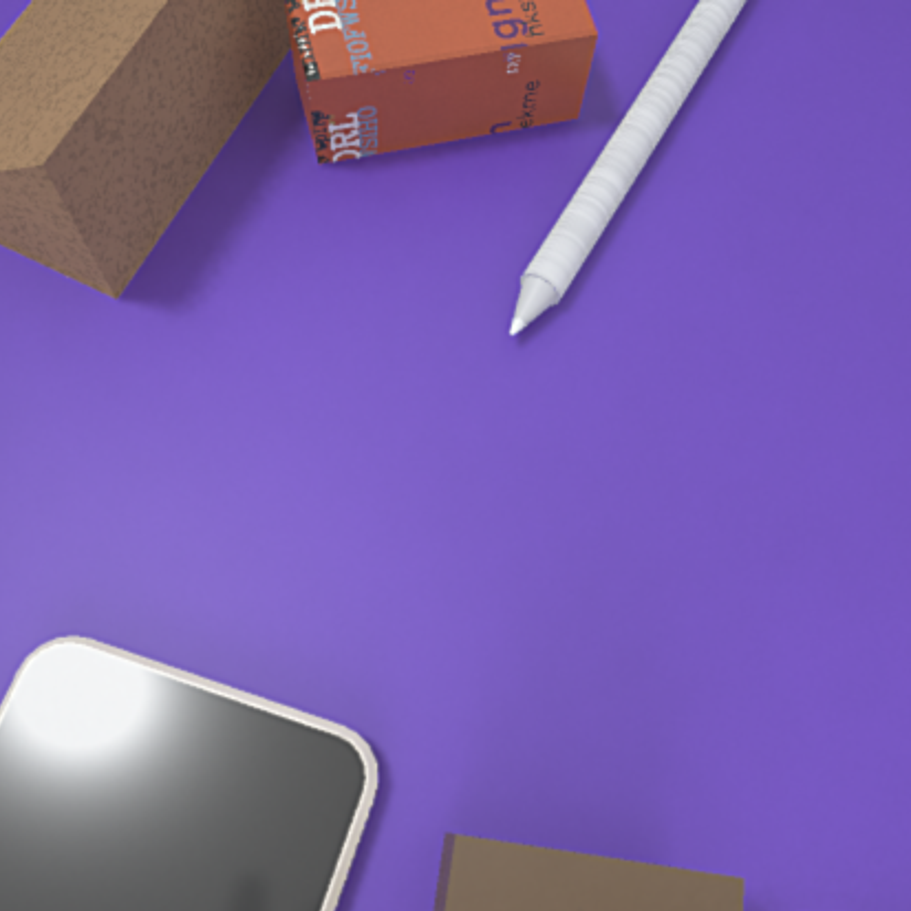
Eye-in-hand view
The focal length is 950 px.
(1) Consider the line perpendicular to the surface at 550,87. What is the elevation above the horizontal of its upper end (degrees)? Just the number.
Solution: 0
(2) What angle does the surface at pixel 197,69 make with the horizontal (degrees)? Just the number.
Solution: 90
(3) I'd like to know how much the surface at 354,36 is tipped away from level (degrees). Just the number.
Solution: 0
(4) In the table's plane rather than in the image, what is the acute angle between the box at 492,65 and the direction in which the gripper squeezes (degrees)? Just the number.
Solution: 14
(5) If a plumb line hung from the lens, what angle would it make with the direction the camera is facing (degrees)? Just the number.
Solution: 22
